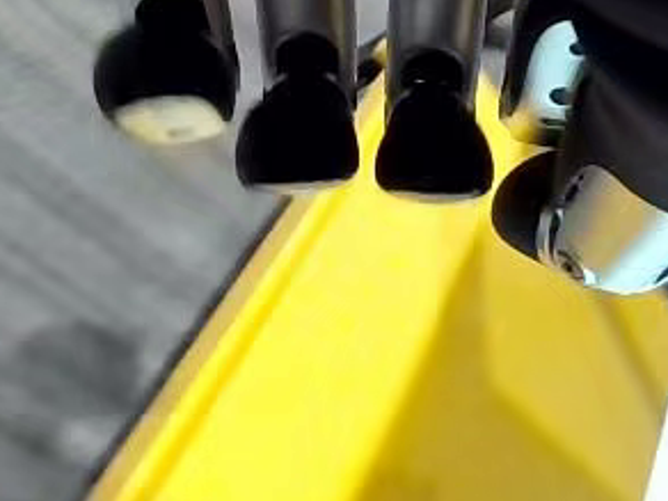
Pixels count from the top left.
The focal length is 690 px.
Input: Where along the depth axis is the point at x=609, y=273, counting from the camera?
A) 439 mm
B) 214 mm
C) 904 mm
D) 104 mm
Output: D
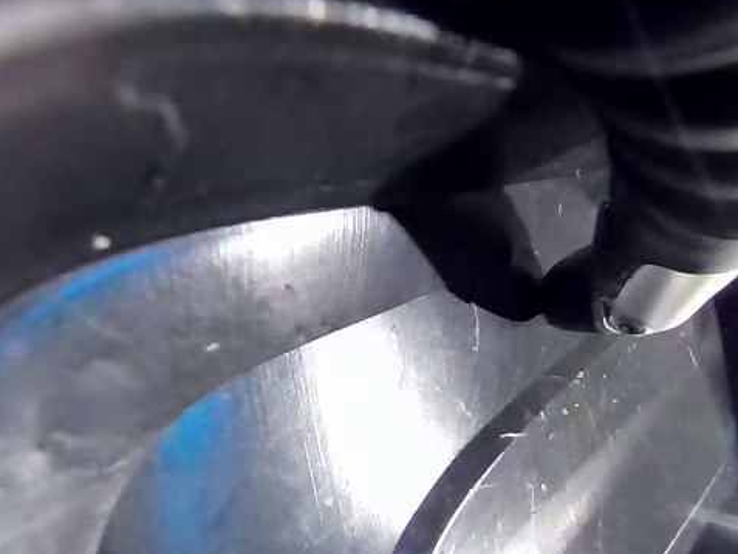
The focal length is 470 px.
Input: Where along the depth axis is the point at x=369, y=90, counting from the camera?
A) 72 mm
B) 46 mm
Output: A
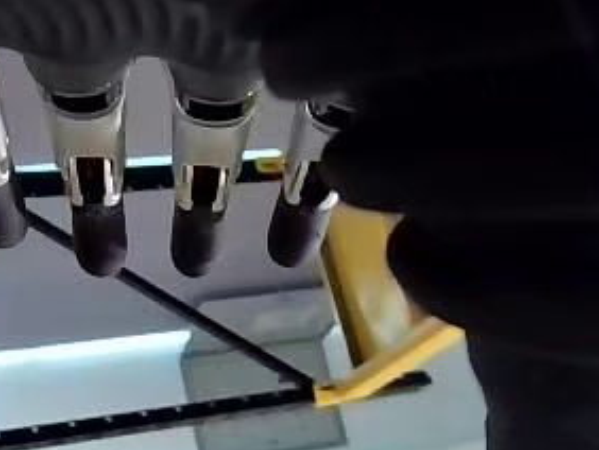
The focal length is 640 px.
Input: Where along the depth axis is the point at x=105, y=228, counting from the camera?
A) 188 mm
B) 350 mm
C) 101 mm
Output: A
